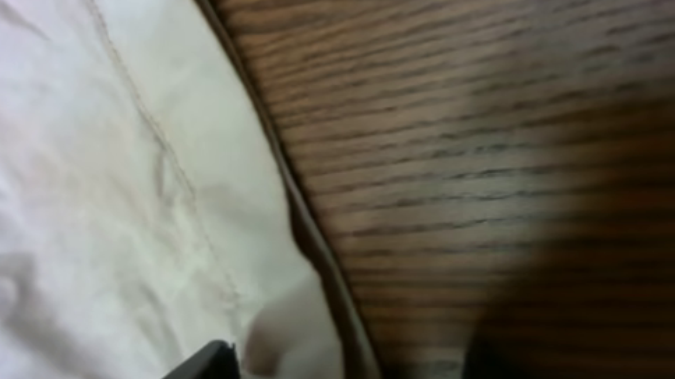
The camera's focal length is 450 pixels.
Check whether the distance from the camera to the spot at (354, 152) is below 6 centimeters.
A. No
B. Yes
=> A
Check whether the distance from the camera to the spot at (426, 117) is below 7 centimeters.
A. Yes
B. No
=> B
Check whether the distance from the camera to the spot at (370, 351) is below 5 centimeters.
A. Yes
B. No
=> B
